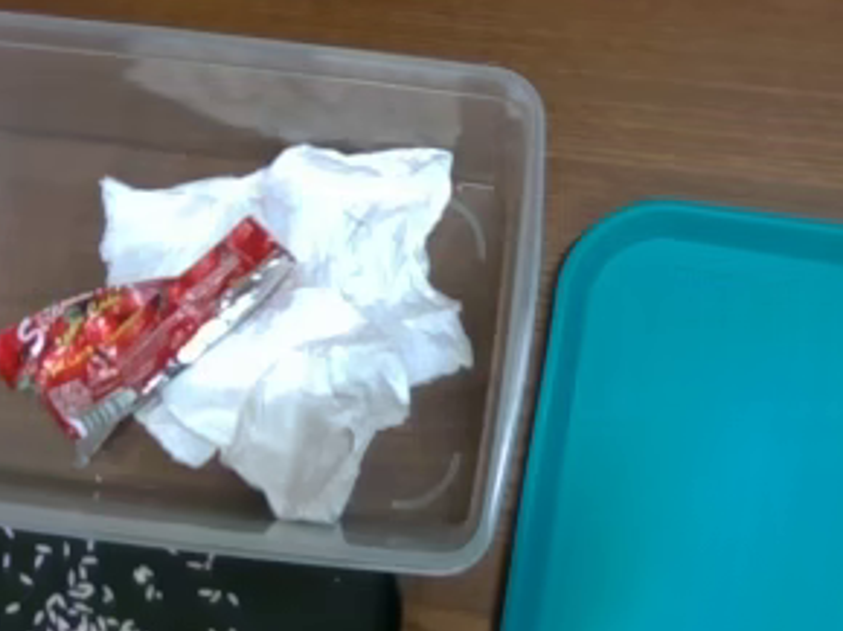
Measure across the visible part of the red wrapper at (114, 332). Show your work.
True span ≈ 12.3 cm
Edge pixels: (38, 400), (246, 218)
Span in the image = sqrt((246 - 38)^2 + (400 - 218)^2) = 276 px
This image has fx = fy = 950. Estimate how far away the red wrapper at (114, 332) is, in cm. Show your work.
Distance = focal length * true span / span in the image = 950 * 12.3 / 276 = 42.3 cm
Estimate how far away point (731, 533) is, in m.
0.42
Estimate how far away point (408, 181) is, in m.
0.41
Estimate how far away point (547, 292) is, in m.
0.43
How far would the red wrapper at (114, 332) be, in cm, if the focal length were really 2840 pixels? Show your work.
Distance = focal length * true span / span in the image = 2840 * 12.3 / 276 = 126.6 cm
